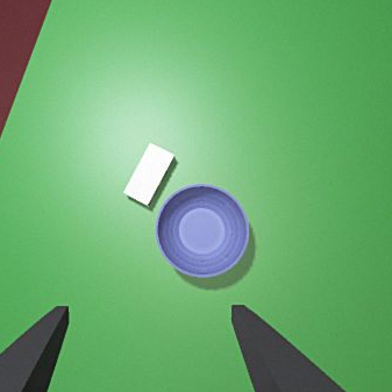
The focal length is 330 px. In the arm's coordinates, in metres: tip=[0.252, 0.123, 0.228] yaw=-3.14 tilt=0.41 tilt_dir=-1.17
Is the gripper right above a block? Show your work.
Block: at (149, 175)
Spot straight below the gripper: (186, 267)
Error right in the image ≈ -0.046 m
Error up in the image ≈ 0.116 m
Image right, in the arm's axes = (cos(yaw), sin(yaw)) = (cos(-3.14), sin(-3.14)) = (-1.000, -0.002)
Image up, in the arm's axes = (-sin(yaw), cos(yaw)) = (0.002, -1.000)
Move = error right · image right + error up · image up = -0.046 · (-1.000, -0.002) + 0.116 · (0.002, -1.000) = (0.046, -0.116) m
New position = tip + move = (0.252, 0.123) + (0.046, -0.116) = (0.298, 0.007) m
Distance to move = √(0.046² + (-0.116)²) = 0.125 m
Lined up (within 0.02 m)? 0.125 ≥ 0.02, so no
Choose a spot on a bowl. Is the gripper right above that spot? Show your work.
Bowl: at (201, 230)
Spot straight below the gripper: (186, 267)
Error right in the image ≈ 0.019 m
Error up in the image ≈ 0.044 m
Image right, in the arm's axes = (cos(yaw), sin(yaw)) = (cos(-3.14), sin(-3.14)) = (-1.000, -0.002)
Image up, in the arm's axes = (-sin(yaw), cos(yaw)) = (0.002, -1.000)
Move = error right · image right + error up · image up = 0.019 · (-1.000, -0.002) + 0.044 · (0.002, -1.000) = (-0.019, -0.044) m
New position = tip + move = (0.252, 0.123) + (-0.019, -0.044) = (0.233, 0.079) m
Distance to move = √((-0.019)² + (-0.044)²) = 0.048 m
Lined up (within 0.02 m)? 0.048 ≥ 0.02, so no
